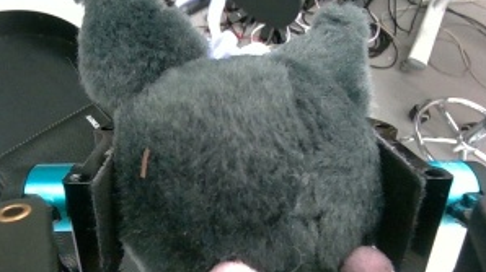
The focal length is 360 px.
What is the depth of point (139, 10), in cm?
8.5
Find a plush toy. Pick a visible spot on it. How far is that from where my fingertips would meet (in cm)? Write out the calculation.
Where the fingertips would meet: pixel (241, 181), depth ≈ 11.2 cm
Plush toy: pixel (245, 157), depth ≈ 7.3 cm
Ahead = object depth − fingertip depth = 7.3 − 11.2 = -3.9 cm
Right of the fingertips ≈ -0.2 cm
Down from the fingertips ≈ -0.7 cm
Total distance = √(ahead² + right² + down²) = √((-3.9)² + (-0.2)² + (-0.7)²) = 4.0 cm
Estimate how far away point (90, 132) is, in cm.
28.9
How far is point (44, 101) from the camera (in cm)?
31.3
